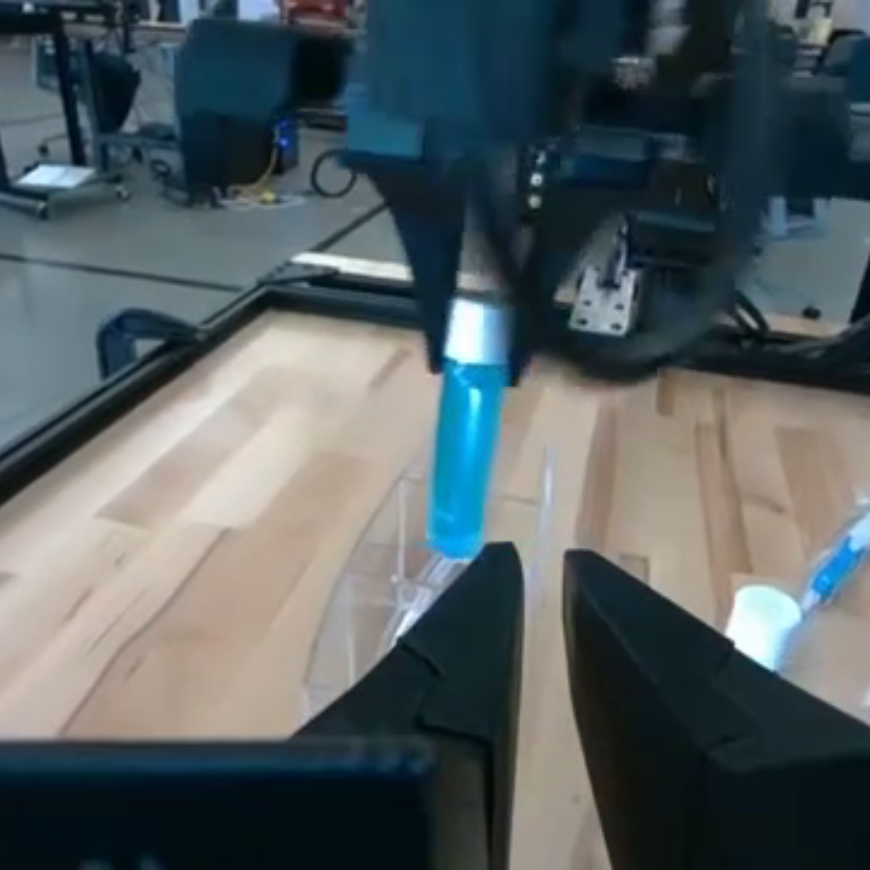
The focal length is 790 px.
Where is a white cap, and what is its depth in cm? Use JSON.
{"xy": [767, 612], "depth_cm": 26.6}
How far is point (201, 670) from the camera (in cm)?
30.3
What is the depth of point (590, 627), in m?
0.089
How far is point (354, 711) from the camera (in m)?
0.063
